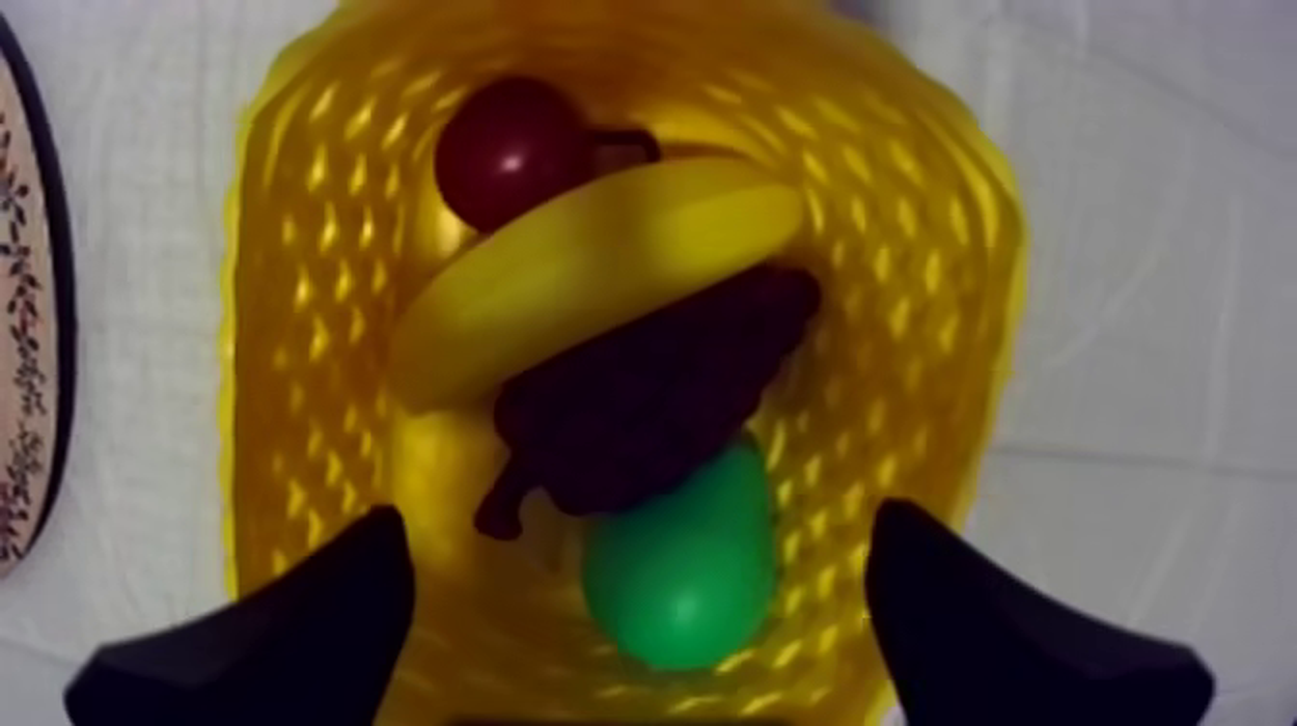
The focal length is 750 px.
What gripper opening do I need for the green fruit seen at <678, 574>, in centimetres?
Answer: About 6.3 cm, judging by the image.
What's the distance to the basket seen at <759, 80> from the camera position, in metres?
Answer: 0.188 m.
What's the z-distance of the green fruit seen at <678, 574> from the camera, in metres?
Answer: 0.220 m.
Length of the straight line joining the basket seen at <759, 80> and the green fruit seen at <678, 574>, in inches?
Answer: Somewhere around 5.6 in.
